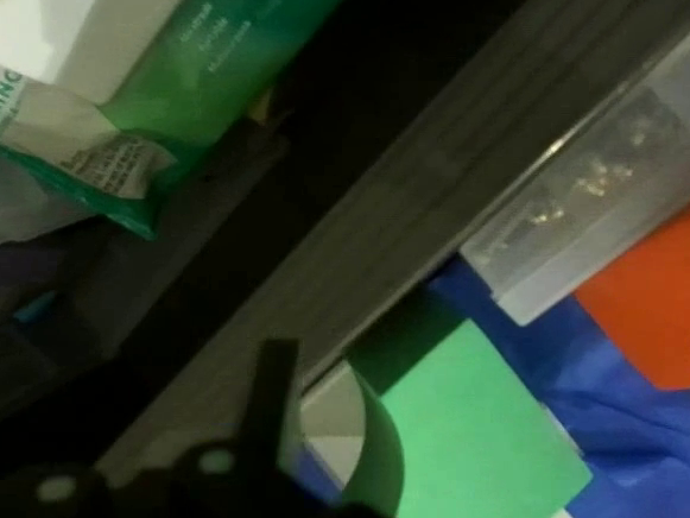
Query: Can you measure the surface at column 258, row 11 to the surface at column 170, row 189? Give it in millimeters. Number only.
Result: 104
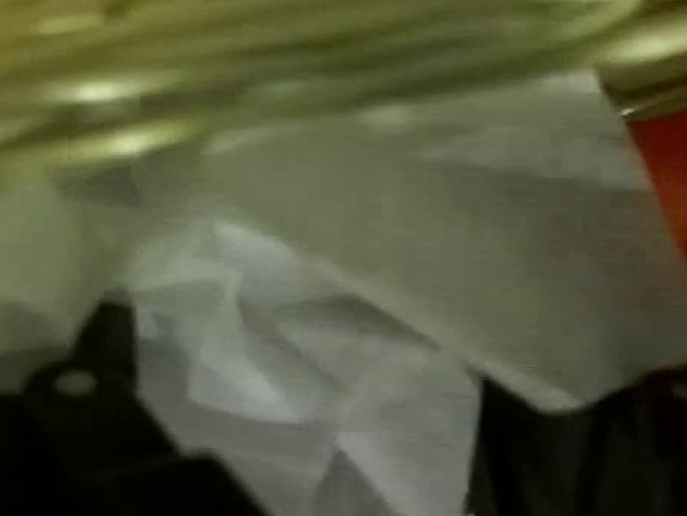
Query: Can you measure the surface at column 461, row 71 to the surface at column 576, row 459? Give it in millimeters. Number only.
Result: 74
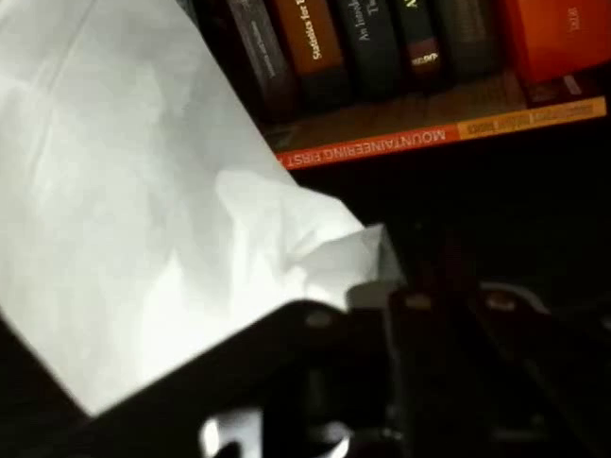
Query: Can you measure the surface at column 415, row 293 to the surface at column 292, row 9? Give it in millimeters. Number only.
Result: 313
